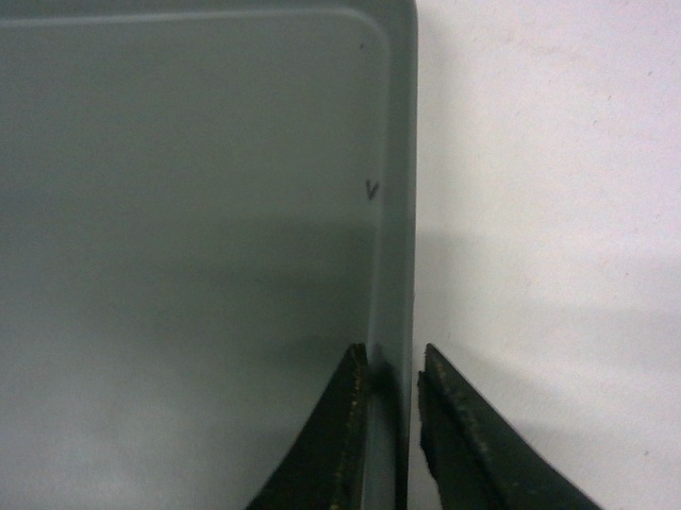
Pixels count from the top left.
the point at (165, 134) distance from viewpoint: 14.0 centimetres
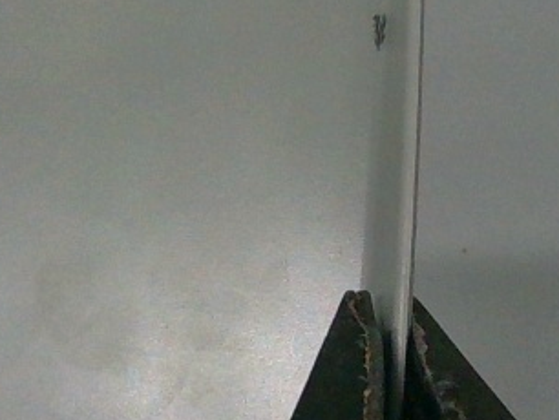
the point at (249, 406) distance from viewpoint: 10.8 centimetres
